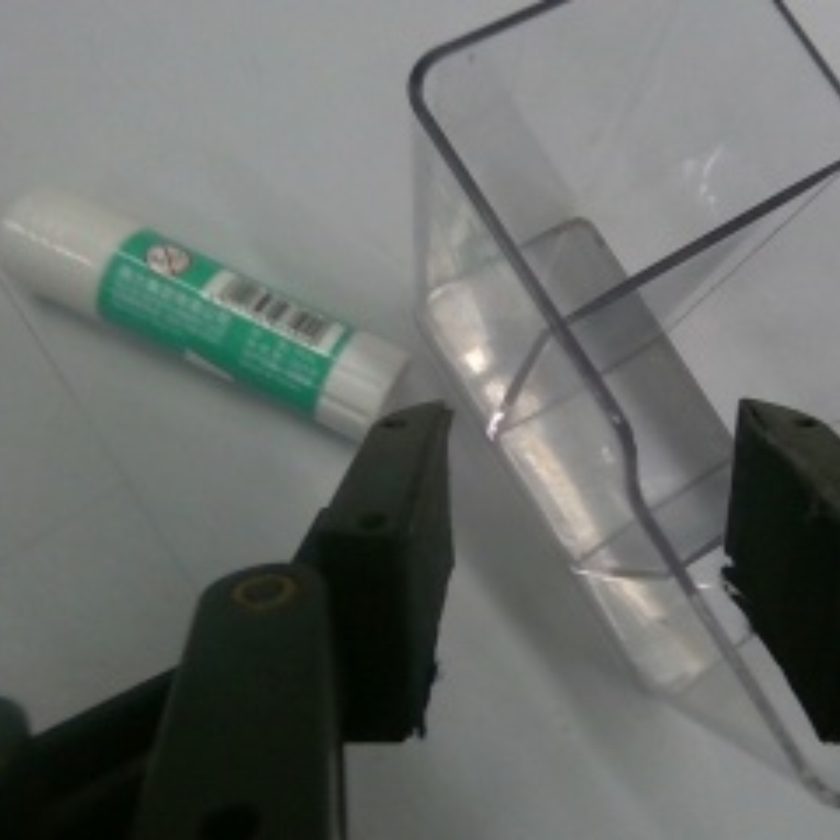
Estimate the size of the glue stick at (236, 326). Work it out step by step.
Actual size ≈ 9.6 cm
Edge pixels: (4, 221), (386, 395)
Size in the image = √((386 - 4)² + (395 - 221)²) = 420 px
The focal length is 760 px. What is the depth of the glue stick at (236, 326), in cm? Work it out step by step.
Depth = focal length · actual size / size in the image = 760 · 9.6 / 420 = 17.4 cm
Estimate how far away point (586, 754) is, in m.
0.194
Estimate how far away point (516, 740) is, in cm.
19.2
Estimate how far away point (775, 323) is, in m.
0.222
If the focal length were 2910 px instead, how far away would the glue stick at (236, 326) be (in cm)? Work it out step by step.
Depth = focal length · actual size / size in the image = 2910 · 9.6 / 420 = 66.5 cm
